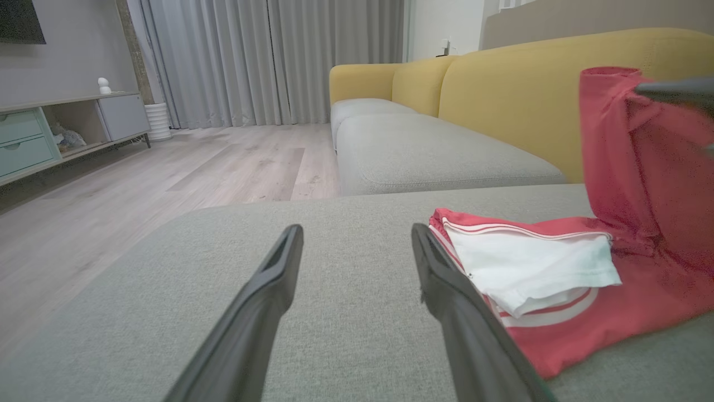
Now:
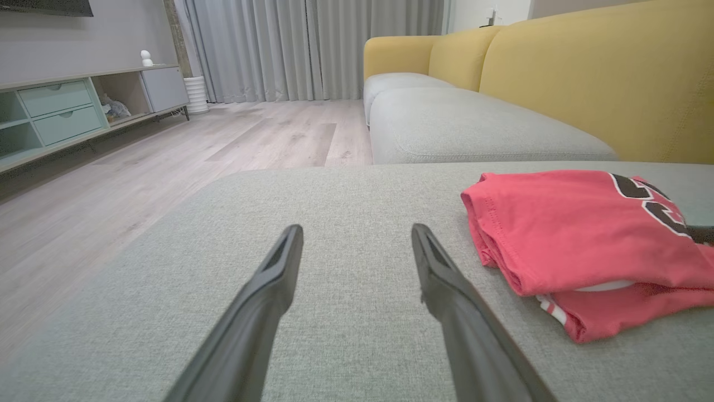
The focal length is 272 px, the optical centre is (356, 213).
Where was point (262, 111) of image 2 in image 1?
[228, 136]
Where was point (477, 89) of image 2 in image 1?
[437, 115]
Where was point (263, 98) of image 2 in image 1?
[229, 123]
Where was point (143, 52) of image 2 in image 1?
[100, 80]
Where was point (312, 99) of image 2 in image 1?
[280, 124]
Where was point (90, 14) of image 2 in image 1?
[43, 42]
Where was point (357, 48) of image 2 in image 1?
[323, 72]
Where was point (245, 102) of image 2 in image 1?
[211, 127]
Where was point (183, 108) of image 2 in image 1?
[143, 135]
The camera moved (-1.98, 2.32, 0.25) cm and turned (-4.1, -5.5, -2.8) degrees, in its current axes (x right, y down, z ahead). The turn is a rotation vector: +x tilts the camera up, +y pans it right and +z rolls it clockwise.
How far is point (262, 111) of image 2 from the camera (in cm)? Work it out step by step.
Match in image 1: (228, 136)
Lens distortion: small
Corrected for the turn = (228, 136) rotated by (4.1, 5.5, 2.8) degrees = (260, 112)
Shift in x = 260 - 262 = -2 px, too small to triangulate
Depth ≈ 292.7 cm
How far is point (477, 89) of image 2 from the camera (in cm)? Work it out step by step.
Match in image 1: (437, 115)
Lens distortion: small
Corrected for the turn = (437, 115) rotated by (4.1, 5.5, 2.8) degrees = (475, 93)
Shift in y = 93 - 89 = 4 px, too small to triangulate
Depth ≈ 154.3 cm
